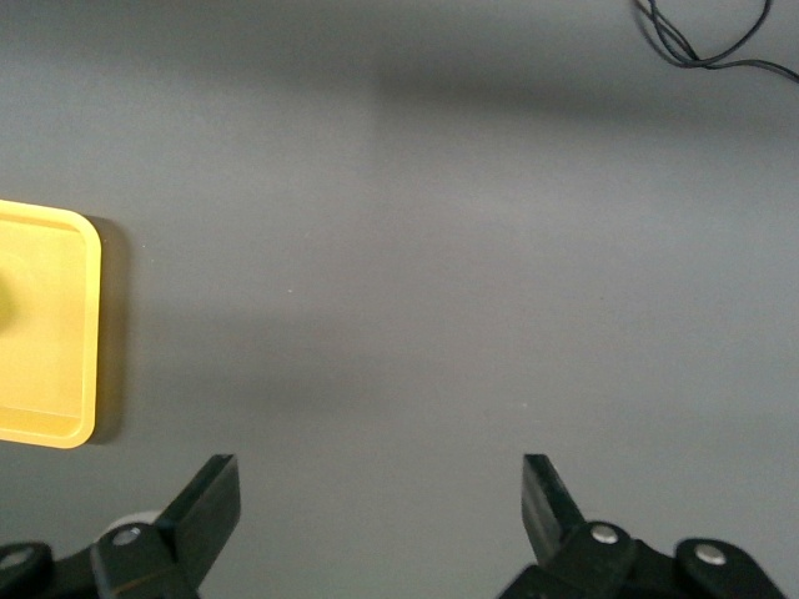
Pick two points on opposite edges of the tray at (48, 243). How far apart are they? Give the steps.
Real size ≈ 26.4 cm
Opposite edges: (50, 209), (50, 446)
Apparent size = 446 - 209 = 237 px
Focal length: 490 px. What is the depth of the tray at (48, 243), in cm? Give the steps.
Depth = focal length · real size / apparent size = 490 · 26.4 / 237 = 54.6 cm
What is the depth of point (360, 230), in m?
0.515
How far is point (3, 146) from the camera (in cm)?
50.5
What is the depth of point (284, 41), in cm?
48.4
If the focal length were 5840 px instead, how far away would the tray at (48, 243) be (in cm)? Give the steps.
Depth = focal length · real size / apparent size = 5840 · 26.4 / 237 = 650.5 cm
